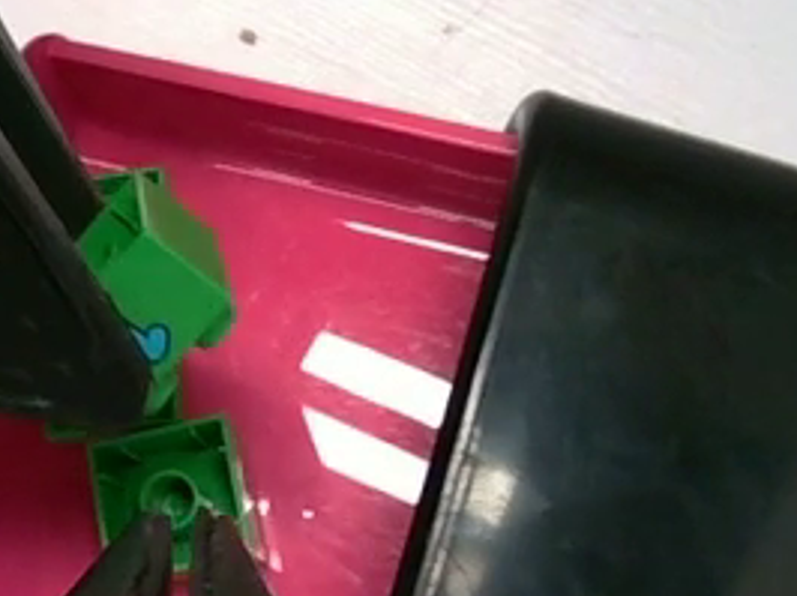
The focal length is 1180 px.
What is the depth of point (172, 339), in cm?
22.5
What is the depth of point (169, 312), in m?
0.223
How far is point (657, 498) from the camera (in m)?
0.214
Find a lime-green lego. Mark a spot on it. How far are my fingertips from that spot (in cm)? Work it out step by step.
Where the fingertips would meet: at (182, 544), depth ≈ 14.9 cm
Lime-green lego: at (175, 471), depth ≈ 25.5 cm
Forward = object depth − fingertip depth = 25.5 − 14.9 = 10.6 cm
Right of the fingertips ≈ -0.6 cm
Down from the fingertips ≈ -0.4 cm
Distance = √(forward² + right² + down²) = √(10.6² + (-0.6)² + (-0.4)²) = 10.6 cm
